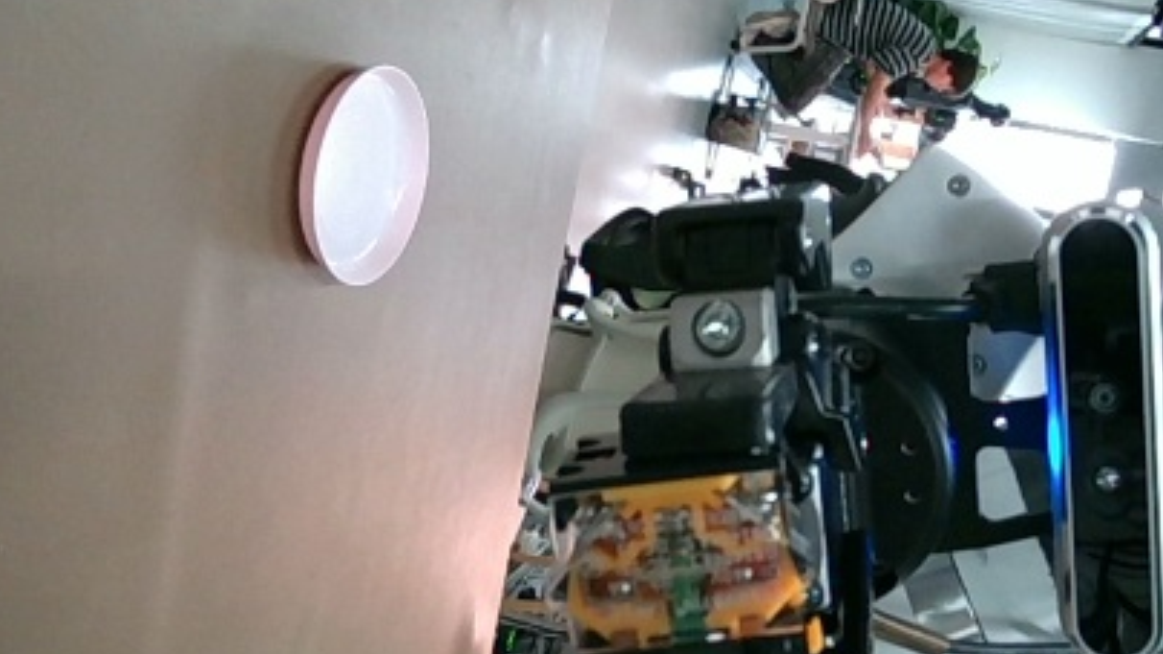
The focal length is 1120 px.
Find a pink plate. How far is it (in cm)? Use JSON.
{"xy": [369, 136], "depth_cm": 94.1}
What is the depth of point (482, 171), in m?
1.227
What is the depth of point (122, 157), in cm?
67.7
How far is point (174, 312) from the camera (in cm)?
75.8
